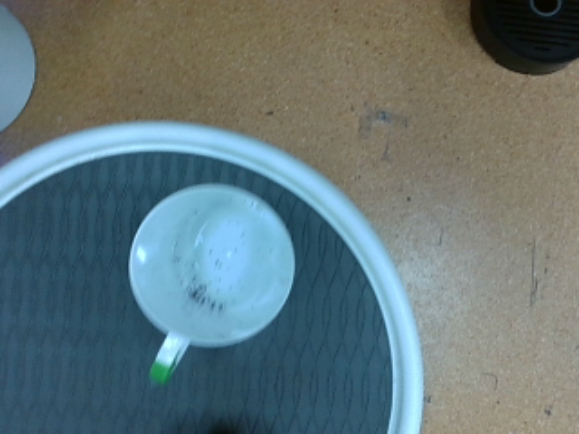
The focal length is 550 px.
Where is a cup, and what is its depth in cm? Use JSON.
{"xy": [212, 259], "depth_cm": 31.2}
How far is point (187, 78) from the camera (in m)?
0.509
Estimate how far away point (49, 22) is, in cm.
50.8
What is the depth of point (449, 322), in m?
0.500
